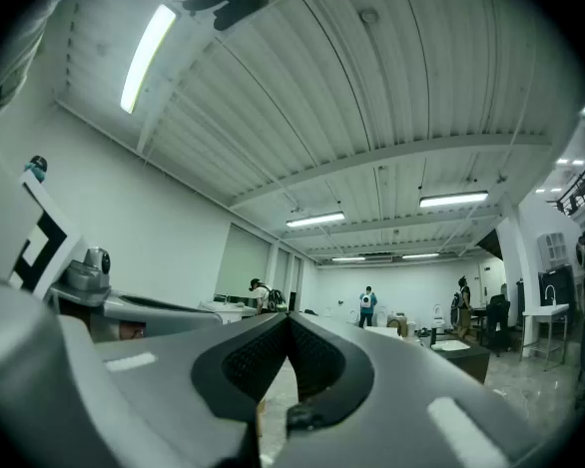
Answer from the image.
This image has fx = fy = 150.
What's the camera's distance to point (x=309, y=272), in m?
5.85 m

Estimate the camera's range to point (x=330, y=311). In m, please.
5.31 m

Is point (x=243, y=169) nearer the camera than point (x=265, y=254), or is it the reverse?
point (x=243, y=169)

